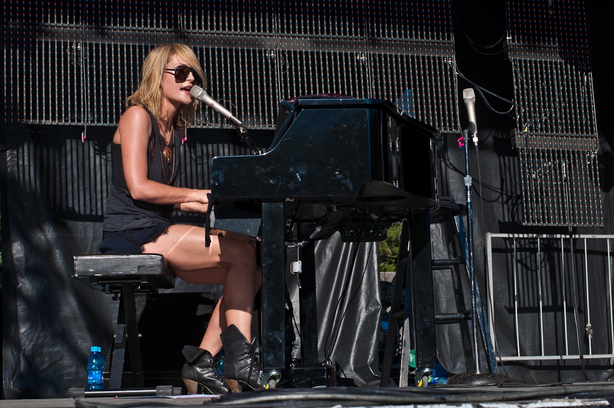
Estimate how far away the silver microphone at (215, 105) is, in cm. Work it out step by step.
Opposite edges: (190, 89), (247, 128)
Actual size across the view: about 27.4 cm
Size in pixels = sqrt((247 - 190)^2 + (128 - 89)^2) = 69 px
Focal length: about 1200 px
Depth = focal length * actual size / size in pixels = 1200 * 27.4 / 69 = 476.5 cm
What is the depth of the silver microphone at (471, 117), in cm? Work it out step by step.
Opposite edges: (465, 88), (477, 145)
Actual size across the view: about 35.7 cm
Size in pixels = sqrt((477 - 465)^2 + (145 - 88)^2) = 58 px
Depth = focal length * actual size / size in pixels = 1200 * 35.7 / 58 = 738.6 cm
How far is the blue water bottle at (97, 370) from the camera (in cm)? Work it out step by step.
Opposite edges: (95, 346), (95, 389)
Actual size across the view: about 27.5 cm
Size in pixels = 389 - 346 = 43 px
Depth = focal length * actual size / size in pixels = 1200 * 27.5 / 43 = 767.4 cm
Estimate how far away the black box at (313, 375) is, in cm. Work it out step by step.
Opposite edges: (291, 376), (334, 375)
Actual size across the view: about 16.9 cm
Size in pixels = sqrt((334 - 291)^2 + (376 - 375)^2) = 43 px
Depth = focal length * actual size / size in pixels = 1200 * 16.9 / 43 = 471.6 cm
